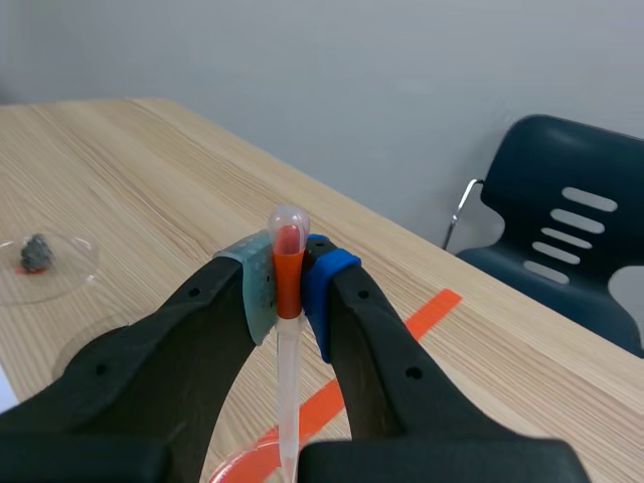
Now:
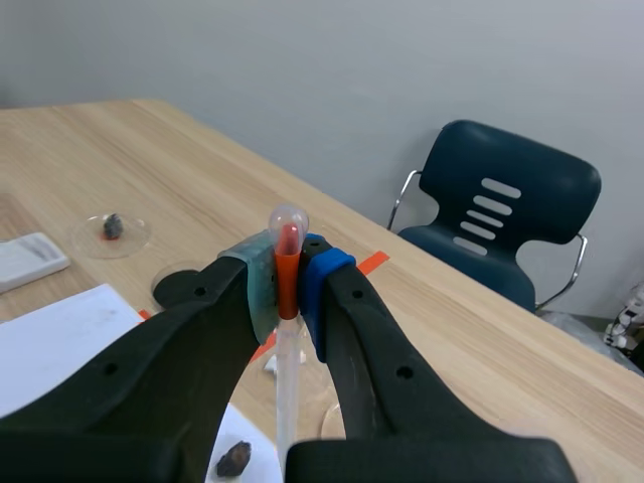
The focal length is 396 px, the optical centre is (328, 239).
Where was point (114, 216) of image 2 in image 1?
[36, 238]
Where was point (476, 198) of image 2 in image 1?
[554, 212]
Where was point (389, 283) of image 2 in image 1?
[466, 344]
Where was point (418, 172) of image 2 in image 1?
[479, 181]
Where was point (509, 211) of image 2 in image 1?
[600, 229]
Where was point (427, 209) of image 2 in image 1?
[490, 227]
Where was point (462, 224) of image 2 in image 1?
[535, 245]
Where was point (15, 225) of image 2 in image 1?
out of view
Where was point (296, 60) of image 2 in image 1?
[328, 51]
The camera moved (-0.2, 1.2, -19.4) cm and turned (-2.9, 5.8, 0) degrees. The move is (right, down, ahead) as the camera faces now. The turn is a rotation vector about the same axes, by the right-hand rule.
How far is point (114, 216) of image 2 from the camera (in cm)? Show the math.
Match in image 1: (36, 238)
Lens distortion: small
Without the rotation = (36, 238) rotated by (2.9, -5.8, 0) degrees = (-32, 217)
Parallax in x = -32 - 114 = -146 px
Pixels from centre = -32 - 328 = -360 px
Depth = (focal length * move right - pixels from centre * move ahead) / parallax = (396 * (-0.2) - (-360) * (-19.4)) / (-146) = (-79.2 - 6984) / (-146) = -7063.2 / (-146) = 48.4 cm
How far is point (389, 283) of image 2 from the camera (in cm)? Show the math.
Match in image 1: (466, 344)
Lens distortion: small
Without the rotation = (466, 344) rotated by (2.9, -5.8, 0) degrees = (421, 320)
Parallax in y = 320 - 283 = 37 px
Pixels from centre = 320 - 239 = 81 px
Depth = (focal length * move down - pixels from centre * move ahead) / parallax = (396 * 1.2 - 81 * (-19.4)) / 37 = (475.2 - (-1571.4)) / 37 = 2046.6 / 37 = 55.3 cm
